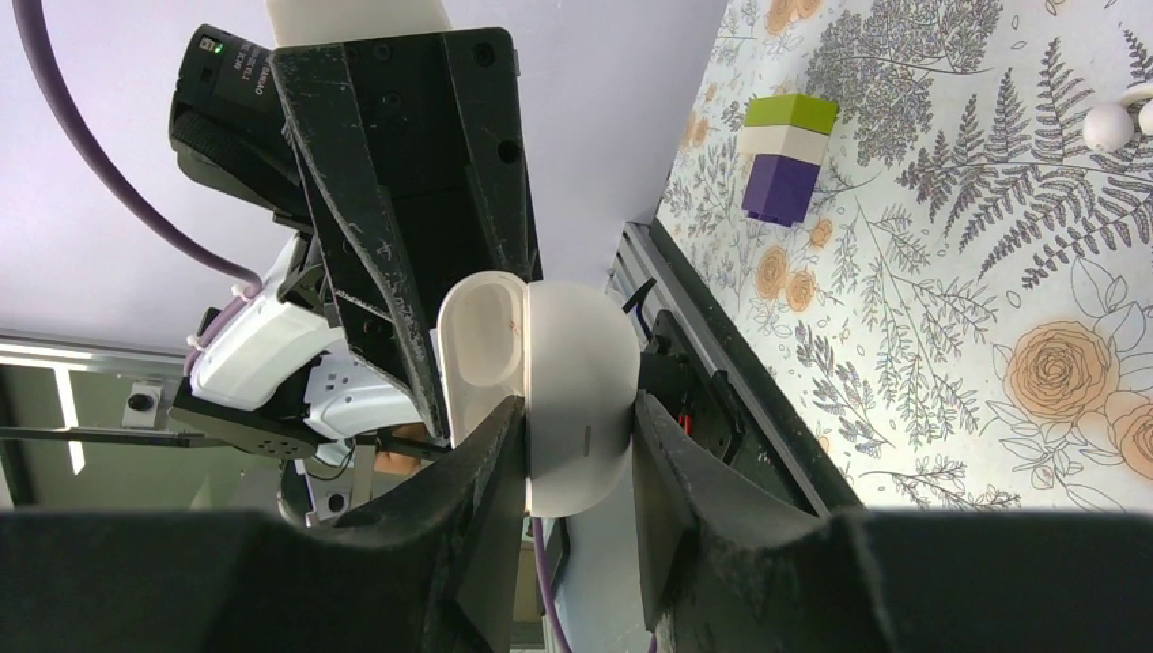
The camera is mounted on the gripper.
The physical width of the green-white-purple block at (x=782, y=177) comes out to 41 mm.
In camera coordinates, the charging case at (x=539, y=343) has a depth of 123 mm.
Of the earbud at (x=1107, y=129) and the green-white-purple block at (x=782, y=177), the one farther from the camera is the green-white-purple block.
